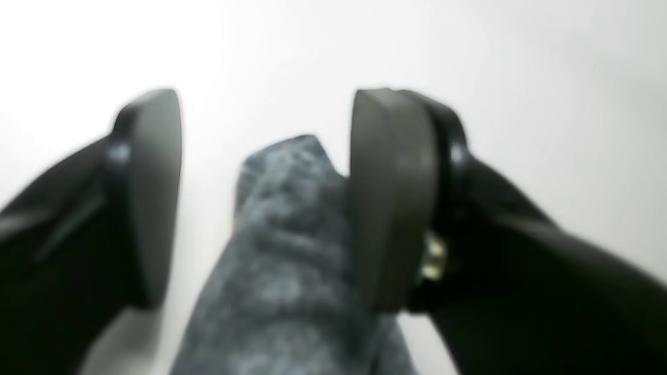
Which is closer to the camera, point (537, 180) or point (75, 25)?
point (75, 25)

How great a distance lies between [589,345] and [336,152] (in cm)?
9.5

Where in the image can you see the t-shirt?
[282,346]

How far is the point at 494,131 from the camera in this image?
17.5 cm

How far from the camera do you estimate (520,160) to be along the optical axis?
6.97 inches

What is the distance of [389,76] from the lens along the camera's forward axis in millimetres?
163

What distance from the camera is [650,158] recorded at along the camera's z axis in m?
0.201

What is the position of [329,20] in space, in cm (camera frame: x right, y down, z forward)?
(-0.2, -5.0, 15.8)

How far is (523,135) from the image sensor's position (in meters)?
0.179

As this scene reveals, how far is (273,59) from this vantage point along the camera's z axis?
0.149 metres

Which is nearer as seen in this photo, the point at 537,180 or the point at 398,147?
the point at 398,147

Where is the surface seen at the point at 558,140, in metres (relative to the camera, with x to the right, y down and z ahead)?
(0.074, -0.016, 0.185)

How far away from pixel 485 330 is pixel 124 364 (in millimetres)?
86

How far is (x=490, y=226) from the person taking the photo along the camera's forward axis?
8.3cm

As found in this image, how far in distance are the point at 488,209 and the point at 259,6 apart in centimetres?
9.7

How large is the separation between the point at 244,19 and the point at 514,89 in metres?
0.092

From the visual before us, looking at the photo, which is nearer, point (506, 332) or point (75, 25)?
point (506, 332)

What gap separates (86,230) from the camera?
77 mm
